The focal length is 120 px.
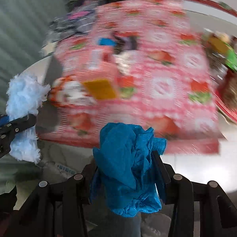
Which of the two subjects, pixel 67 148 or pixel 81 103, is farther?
pixel 67 148

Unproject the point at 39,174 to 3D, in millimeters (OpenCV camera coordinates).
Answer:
(-809, 546, 941)

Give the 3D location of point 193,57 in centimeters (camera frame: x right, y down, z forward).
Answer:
(27.2, -23.2, 34.9)

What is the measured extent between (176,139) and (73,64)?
480 millimetres

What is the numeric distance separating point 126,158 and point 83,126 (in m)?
0.31

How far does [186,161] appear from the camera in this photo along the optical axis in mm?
752

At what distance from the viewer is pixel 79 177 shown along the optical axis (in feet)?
0.25

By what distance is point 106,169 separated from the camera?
0.272ft

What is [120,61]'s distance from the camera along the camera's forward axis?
1.088 feet

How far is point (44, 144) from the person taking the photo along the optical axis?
104.8 centimetres

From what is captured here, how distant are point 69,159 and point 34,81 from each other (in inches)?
37.54

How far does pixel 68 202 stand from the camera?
54 mm

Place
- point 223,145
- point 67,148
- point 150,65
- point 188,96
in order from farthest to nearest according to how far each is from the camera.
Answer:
point 67,148 > point 223,145 > point 150,65 > point 188,96

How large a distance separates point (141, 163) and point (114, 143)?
0.091 ft

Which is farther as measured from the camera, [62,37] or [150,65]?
[62,37]

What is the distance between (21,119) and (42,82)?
0.865 ft

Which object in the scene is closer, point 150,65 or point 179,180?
point 179,180

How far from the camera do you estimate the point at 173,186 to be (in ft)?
0.21

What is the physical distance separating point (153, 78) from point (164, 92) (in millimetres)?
61

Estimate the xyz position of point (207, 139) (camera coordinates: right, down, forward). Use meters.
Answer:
(0.246, 0.058, 0.270)

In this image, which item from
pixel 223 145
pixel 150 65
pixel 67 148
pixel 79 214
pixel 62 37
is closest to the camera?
pixel 79 214

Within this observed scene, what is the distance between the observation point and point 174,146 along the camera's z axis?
28.3 centimetres

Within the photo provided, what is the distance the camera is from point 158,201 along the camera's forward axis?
88mm
